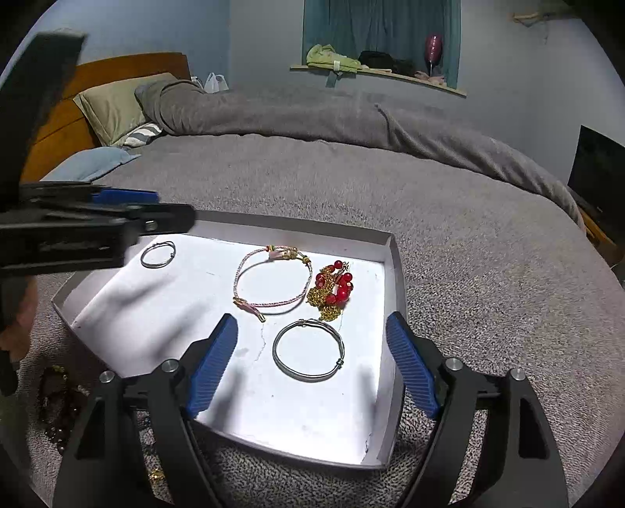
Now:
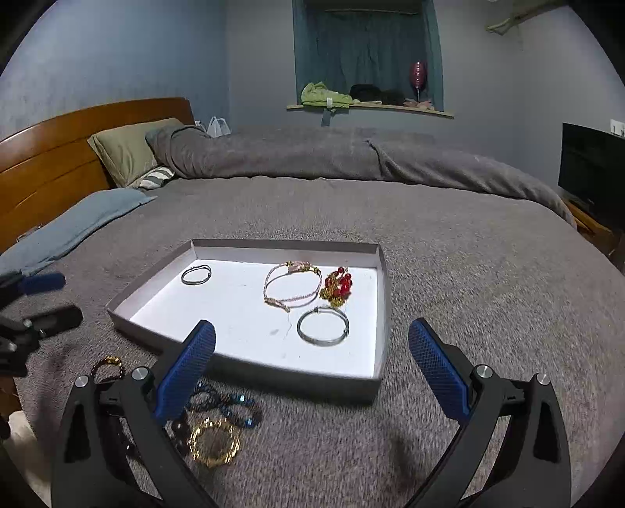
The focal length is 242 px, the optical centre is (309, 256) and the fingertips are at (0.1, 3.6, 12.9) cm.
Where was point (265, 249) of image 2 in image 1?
[245, 226]
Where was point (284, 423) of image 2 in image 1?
[249, 487]
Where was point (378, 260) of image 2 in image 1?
[388, 254]
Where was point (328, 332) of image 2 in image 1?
[315, 361]
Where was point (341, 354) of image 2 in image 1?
[331, 395]
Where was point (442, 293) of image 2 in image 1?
[465, 309]
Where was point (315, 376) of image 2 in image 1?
[290, 458]
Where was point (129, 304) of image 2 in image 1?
[79, 295]
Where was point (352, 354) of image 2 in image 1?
[346, 396]
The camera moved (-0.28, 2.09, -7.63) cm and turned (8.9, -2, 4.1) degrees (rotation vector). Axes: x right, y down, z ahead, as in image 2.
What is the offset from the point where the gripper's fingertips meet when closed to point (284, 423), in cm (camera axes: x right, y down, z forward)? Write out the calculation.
Match in image 1: (249, 487)
Lens distortion: too large to triangulate
Depth by eye ~ 13.6 cm
Right of the camera ~ -1.7 cm
Down from the camera ~ 11.5 cm
Offset = (right, down, depth) - fingertips = (-1.7, 11.5, 13.6) - (0.1, 3.6, 12.9) = (-1.8, 7.9, 0.7) cm
If I closed now, would that point be between the fingertips? no
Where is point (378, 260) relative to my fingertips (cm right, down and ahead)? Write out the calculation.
Match in image 1: (388, 254)
Lens distortion: small
With the camera's turn undone = (388, 254) rotated by (-8.9, 2, -4.1) degrees = (399, 286)
Shift in y = 286 - 260 = 26 px
Pixels from centre = 286 - 256 = 30 px
Depth = (focal length * move down - pixels from centre * move ahead) / shift = (242 * 2.09 - 30 * (-7.63)) / 26 = (505.78 - (-228.9)) / 26 = 734.68 / 26 = 28.3 cm
Right of the camera ~ 8.3 cm
Down from the camera ~ 0.5 cm
Offset = (right, down, depth) - fingertips = (8.3, 0.5, 28.3) - (0.1, 3.6, 12.9) = (8.2, -3.1, 15.4) cm
If I closed now, would that point be between the fingertips? no
